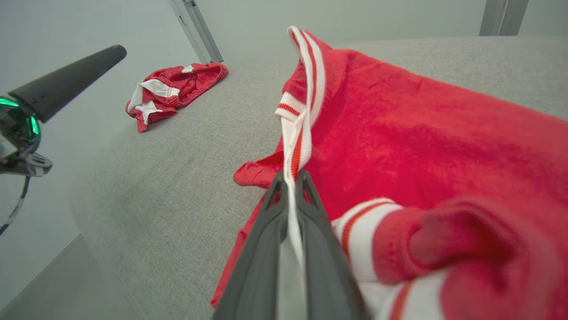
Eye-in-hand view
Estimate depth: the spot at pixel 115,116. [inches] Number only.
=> 28.5
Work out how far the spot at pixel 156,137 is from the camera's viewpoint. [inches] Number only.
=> 13.6
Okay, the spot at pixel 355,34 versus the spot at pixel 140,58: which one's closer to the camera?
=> spot at pixel 355,34
